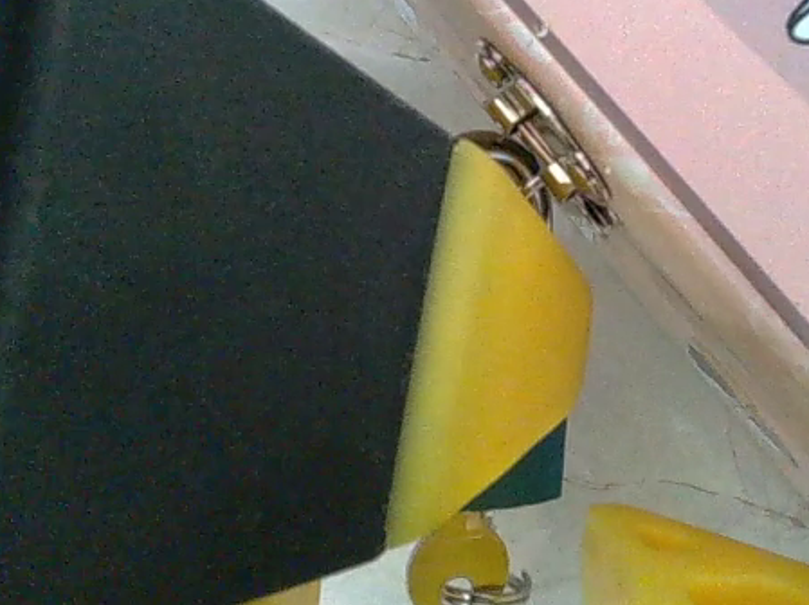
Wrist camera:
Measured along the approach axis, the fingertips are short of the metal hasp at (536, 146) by 0.6 in.
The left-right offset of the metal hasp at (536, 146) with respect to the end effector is 0.4 in right.
